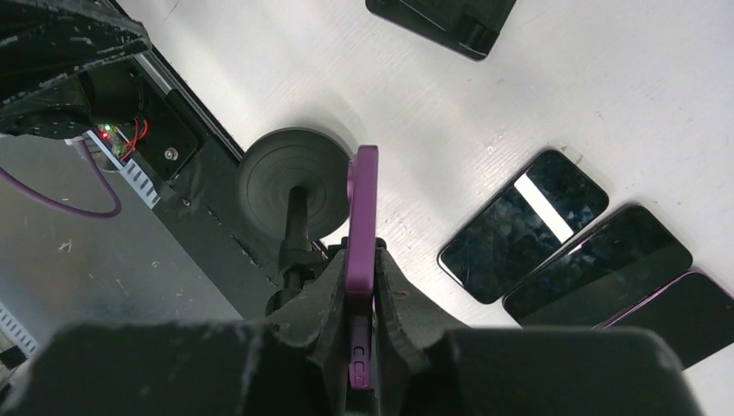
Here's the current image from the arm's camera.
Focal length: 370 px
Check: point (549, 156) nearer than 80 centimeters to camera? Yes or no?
Yes.
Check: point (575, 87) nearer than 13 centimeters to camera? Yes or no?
No.
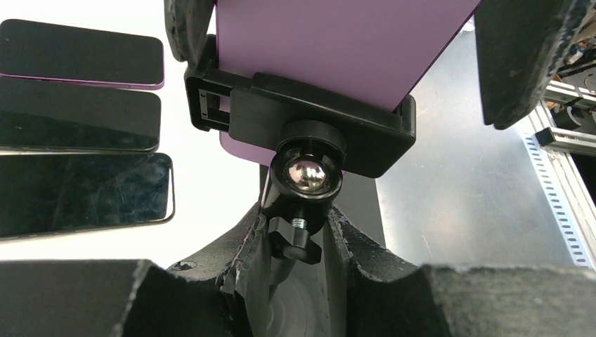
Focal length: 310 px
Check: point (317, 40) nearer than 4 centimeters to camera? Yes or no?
No.
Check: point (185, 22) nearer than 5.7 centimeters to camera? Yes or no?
No.
